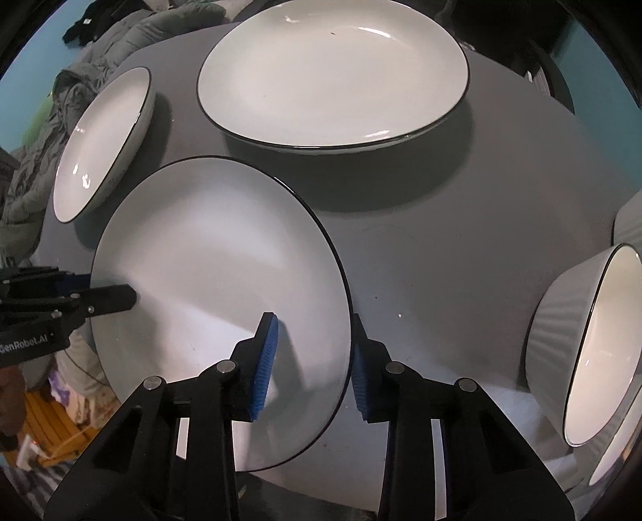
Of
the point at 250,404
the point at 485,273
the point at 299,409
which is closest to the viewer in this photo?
the point at 250,404

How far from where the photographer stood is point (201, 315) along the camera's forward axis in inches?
5.16

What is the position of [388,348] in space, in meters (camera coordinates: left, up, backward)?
(-0.043, -0.050, -0.128)

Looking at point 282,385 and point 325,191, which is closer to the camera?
point 282,385

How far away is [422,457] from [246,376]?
0.059 m

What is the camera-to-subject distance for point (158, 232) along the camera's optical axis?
5.21 inches

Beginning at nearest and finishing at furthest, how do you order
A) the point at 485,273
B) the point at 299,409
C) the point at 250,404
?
the point at 250,404, the point at 299,409, the point at 485,273

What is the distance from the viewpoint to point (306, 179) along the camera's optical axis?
146 millimetres

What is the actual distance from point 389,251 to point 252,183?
0.082 meters

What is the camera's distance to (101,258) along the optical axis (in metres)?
0.118

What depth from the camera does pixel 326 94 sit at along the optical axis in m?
0.141

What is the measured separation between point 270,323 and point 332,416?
0.167ft

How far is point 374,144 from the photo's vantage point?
0.103 metres

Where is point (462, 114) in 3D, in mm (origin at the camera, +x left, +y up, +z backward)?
(-114, 109, -137)

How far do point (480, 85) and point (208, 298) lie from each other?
270 millimetres

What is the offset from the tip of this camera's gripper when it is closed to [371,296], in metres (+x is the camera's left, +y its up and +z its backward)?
(-0.032, 0.016, -0.004)

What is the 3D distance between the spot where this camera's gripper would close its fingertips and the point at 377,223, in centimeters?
6.8

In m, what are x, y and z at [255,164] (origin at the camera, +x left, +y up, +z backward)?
(0.036, 0.062, -0.152)

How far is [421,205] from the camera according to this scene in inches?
5.29

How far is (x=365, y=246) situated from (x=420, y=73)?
0.425ft

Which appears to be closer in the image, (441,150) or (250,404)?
(250,404)

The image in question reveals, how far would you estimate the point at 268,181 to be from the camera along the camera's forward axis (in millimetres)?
113

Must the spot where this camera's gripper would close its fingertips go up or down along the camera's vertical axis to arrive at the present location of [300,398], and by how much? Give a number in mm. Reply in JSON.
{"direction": "down", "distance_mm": 30}

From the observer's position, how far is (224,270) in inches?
5.16

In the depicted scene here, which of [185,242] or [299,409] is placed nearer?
[299,409]

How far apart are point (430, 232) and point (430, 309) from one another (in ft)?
0.147

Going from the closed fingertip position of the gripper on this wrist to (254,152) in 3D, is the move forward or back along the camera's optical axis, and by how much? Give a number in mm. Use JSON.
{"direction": "forward", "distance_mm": 25}
